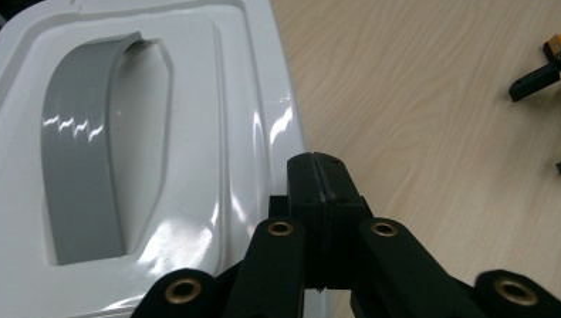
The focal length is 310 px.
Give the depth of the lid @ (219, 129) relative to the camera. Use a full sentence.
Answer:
Seen from the camera, the lid @ (219, 129) lies at a depth of 16.7 cm.
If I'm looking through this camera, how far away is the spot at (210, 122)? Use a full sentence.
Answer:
In this image, the depth of the spot at (210, 122) is roughly 16.9 cm.
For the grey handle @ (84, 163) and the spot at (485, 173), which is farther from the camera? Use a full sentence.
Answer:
Of the grey handle @ (84, 163) and the spot at (485, 173), the more distant from the viewpoint is the spot at (485, 173).
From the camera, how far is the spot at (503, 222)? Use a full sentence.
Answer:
The estimated depth of the spot at (503, 222) from the camera is 24.4 cm.
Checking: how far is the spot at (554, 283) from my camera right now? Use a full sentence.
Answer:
From where the picture was taken, the spot at (554, 283) is about 21.9 cm away.
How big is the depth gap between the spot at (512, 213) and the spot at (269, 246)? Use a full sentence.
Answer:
The depth of the spot at (512, 213) minus the depth of the spot at (269, 246) comes out to 18.1 cm.
